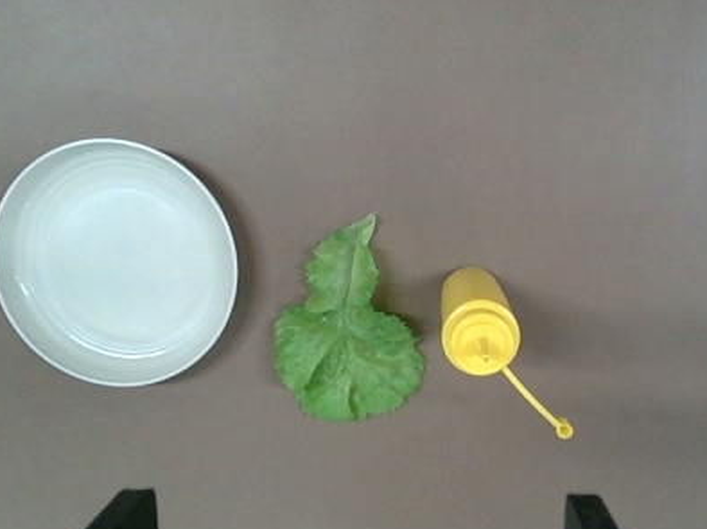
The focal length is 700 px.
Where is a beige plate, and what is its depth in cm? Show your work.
Location: (113, 260)
Endpoints: (113, 138), (113, 386)
Apparent size = 386 - 138 = 248 px
Physical size ≈ 19.9 cm
Distance = focal length × physical size / apparent size = 700 × 19.9 / 248 = 56.2 cm
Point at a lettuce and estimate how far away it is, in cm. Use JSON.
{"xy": [349, 341], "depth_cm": 55.7}
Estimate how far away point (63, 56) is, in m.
0.543
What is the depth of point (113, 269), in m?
0.565
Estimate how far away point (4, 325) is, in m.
0.582
